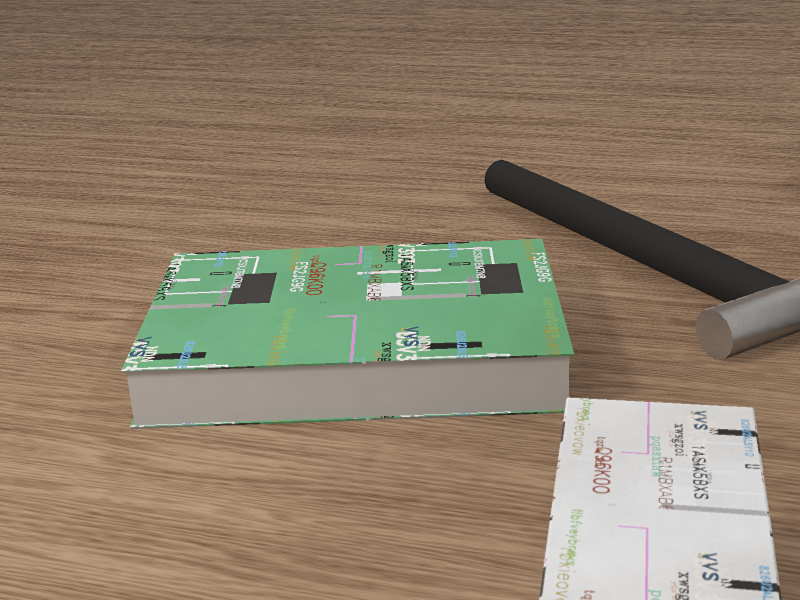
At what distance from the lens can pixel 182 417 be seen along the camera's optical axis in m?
0.577

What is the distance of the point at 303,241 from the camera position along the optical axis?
790 millimetres

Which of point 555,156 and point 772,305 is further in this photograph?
point 555,156

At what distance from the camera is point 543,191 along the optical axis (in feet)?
2.598

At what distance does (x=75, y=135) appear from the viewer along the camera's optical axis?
3.414 feet

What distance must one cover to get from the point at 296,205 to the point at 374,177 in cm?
7.7

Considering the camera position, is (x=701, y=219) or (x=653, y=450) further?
(x=701, y=219)

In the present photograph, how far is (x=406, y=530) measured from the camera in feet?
1.617

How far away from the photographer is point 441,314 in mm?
605

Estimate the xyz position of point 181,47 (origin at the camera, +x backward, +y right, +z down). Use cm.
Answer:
(-134.0, -24.4, -28.2)

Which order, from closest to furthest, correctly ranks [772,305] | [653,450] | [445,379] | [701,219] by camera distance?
[653,450], [445,379], [772,305], [701,219]

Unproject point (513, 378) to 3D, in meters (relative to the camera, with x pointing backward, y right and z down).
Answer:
(-0.567, 0.054, 0.037)

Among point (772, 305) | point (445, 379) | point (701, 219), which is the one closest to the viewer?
point (445, 379)

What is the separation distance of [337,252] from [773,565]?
38.6cm

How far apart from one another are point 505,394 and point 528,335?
3.1 centimetres

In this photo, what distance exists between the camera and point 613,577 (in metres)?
0.341

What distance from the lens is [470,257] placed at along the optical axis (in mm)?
671

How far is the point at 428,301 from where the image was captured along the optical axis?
620 millimetres

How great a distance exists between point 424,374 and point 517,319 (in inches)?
2.39

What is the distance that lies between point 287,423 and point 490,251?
170mm

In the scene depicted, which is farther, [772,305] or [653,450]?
[772,305]

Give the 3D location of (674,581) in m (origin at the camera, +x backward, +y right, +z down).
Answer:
(-0.338, 0.077, 0.079)

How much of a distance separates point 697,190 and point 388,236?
22.6 centimetres
